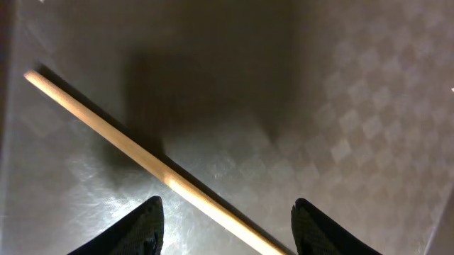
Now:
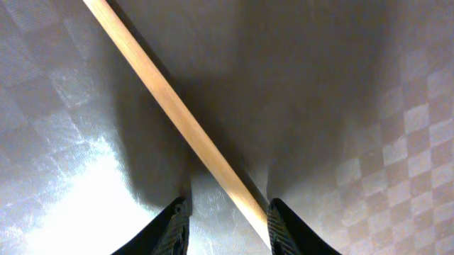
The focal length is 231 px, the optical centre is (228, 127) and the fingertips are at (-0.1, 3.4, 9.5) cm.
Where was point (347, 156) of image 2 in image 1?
[304, 163]
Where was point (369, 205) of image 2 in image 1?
[333, 196]
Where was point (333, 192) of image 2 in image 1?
[302, 193]
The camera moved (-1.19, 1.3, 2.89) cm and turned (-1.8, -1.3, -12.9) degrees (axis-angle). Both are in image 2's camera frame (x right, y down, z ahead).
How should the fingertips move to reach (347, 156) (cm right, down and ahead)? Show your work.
In image 1: (304, 163)
Lens distortion: small
Without the rotation = (304, 163) rotated by (1.8, 1.3, 12.9) degrees = (300, 173)
Parallax in x = 300 - 347 = -47 px
Pixels from centre = 300 - 228 = 72 px
Depth = (focal length × move right - pixels from centre × move ahead) / parallax = (231 × (-1.19) - 72 × 2.89) / (-47) = (-274.89 - 208.08) / (-47) = -482.97 / (-47) = 10.3 cm
Right of the camera = (x - centre x) × depth / focal length = (347 - 228) × 10.3 / 231 = 5.3 cm
Down from the camera = (y - centre y) × depth / focal length = (156 - 127) × 10.3 / 231 = 1.3 cm
Offset = (right, down, depth) - fingertips = (5.3, 1.3, 10.3) - (-0.1, 3.4, 9.5) = (5.4, -2.1, 0.8) cm
Between the fingers? no
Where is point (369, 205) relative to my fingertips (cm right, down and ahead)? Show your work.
In image 1: (333, 196)
Lens distortion: small
Without the rotation = (333, 196) rotated by (1.8, 1.3, 12.9) degrees = (321, 211)
Parallax in x = 321 - 369 = -48 px
Pixels from centre = 321 - 228 = 93 px
Depth = (focal length × move right - pixels from centre × move ahead) / parallax = (231 × (-1.19) - 93 × 2.89) / (-48) = (-274.89 - 268.77) / (-48) = -543.66 / (-48) = 11.3 cm
Right of the camera = (x - centre x) × depth / focal length = (369 - 228) × 11.3 / 231 = 6.9 cm
Down from the camera = (y - centre y) × depth / focal length = (205 - 127) × 11.3 / 231 = 3.8 cm
Offset = (right, down, depth) - fingertips = (6.9, 3.8, 11.3) - (-0.1, 3.4, 9.5) = (7.0, 0.4, 1.8) cm
Between the fingers? no
